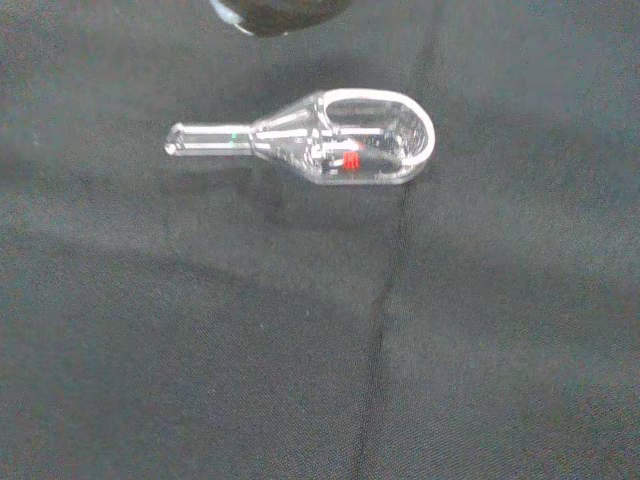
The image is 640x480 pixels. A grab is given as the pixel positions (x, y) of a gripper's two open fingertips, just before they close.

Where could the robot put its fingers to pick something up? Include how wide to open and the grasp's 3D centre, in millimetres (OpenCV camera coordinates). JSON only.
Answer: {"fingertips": [[284, 91], [326, 224]], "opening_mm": 70, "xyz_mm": [-8, -36, 250]}

